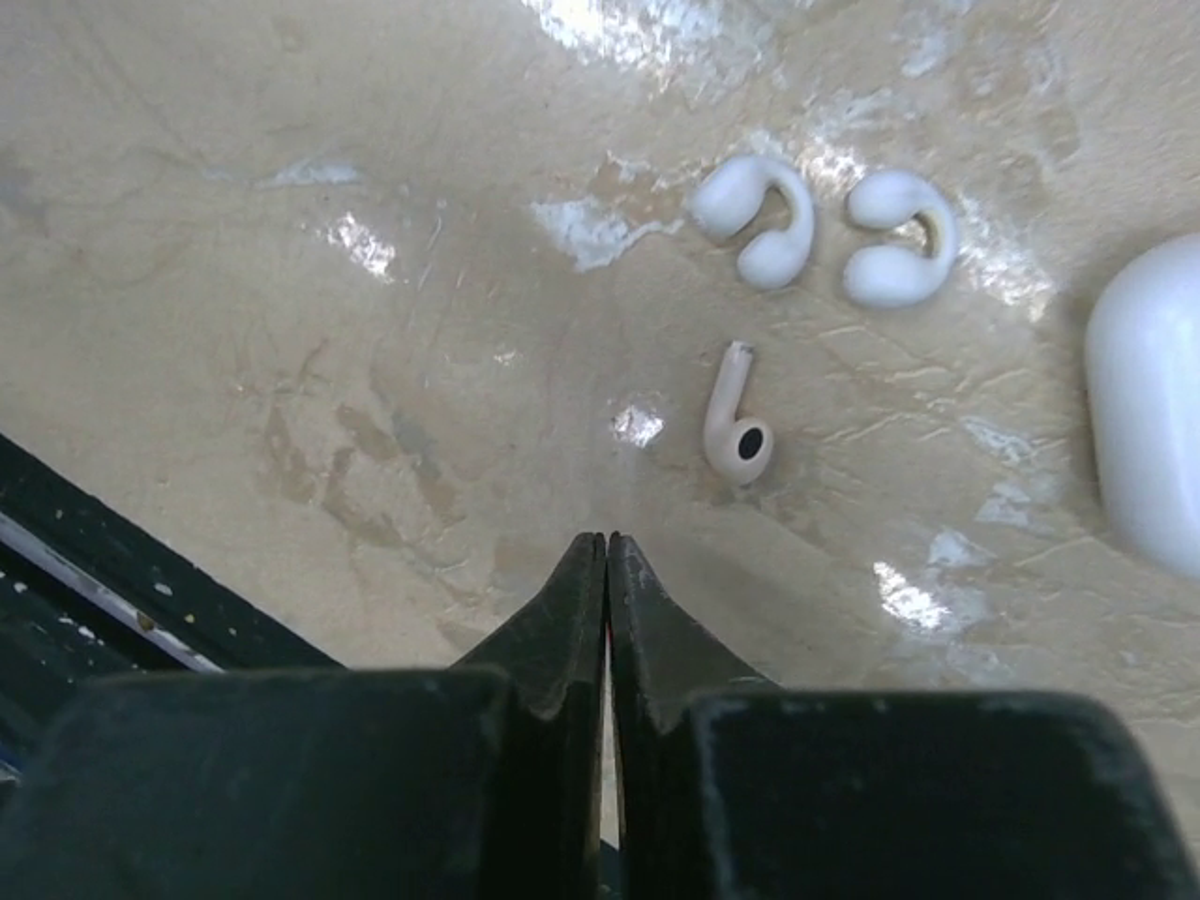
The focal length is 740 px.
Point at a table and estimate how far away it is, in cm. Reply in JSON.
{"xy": [282, 282], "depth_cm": 18.8}
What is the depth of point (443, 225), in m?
0.176
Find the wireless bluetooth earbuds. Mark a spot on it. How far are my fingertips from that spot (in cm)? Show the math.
Where the fingertips would meet: pixel (607, 550), depth ≈ 14.9 cm
Wireless bluetooth earbuds: pixel (724, 430), depth ≈ 17.3 cm
Forward = object depth − fingertip depth = 17.3 − 14.9 = 2.4 cm
Right of the fingertips ≈ 2.7 cm
Down from the fingertips ≈ -2.5 cm
Distance = √(forward² + right² + down²) = √(2.4² + 2.7² + (-2.5)²) = 4.4 cm
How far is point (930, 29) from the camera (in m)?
0.146
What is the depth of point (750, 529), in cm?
17.8
